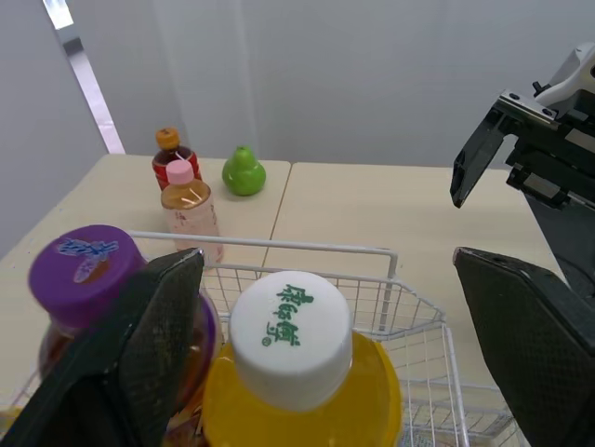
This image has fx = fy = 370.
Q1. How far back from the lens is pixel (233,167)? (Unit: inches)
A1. 23.1 in.

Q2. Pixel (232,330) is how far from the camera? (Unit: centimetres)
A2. 8.6 cm.

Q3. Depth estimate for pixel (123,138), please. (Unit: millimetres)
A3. 906 mm.

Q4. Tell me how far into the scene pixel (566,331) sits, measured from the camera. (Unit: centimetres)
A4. 6.1 cm.

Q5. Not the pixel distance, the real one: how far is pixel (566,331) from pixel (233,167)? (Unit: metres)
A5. 0.558 m.

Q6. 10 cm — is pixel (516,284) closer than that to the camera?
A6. Yep.

